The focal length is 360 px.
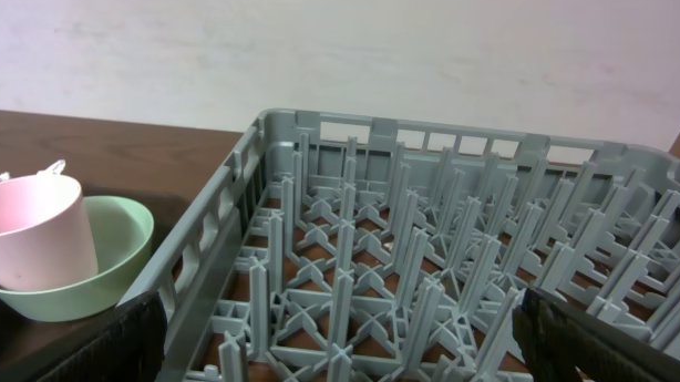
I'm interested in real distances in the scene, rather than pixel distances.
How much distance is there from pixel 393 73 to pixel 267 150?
25.0 cm

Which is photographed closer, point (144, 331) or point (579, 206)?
point (144, 331)

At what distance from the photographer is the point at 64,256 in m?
0.25

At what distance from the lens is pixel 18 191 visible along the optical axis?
0.27m

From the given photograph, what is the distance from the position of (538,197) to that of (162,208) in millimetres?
471

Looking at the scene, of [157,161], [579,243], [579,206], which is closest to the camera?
[579,243]

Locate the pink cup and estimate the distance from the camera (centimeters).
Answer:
(33, 231), 22.9 centimeters

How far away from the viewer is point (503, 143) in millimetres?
449

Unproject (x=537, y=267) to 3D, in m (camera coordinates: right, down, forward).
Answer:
(0.193, 0.075, 0.353)

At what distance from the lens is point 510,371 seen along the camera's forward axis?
0.27 m

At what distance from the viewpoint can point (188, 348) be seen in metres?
0.23

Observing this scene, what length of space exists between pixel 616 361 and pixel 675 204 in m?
0.40

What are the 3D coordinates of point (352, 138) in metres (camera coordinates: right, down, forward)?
(0.015, -0.061, 0.426)

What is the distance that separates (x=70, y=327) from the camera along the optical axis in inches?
10.51

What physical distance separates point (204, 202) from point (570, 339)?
0.770 ft

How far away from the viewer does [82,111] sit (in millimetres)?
616

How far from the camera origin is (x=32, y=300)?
0.790 feet

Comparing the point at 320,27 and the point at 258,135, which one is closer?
the point at 258,135
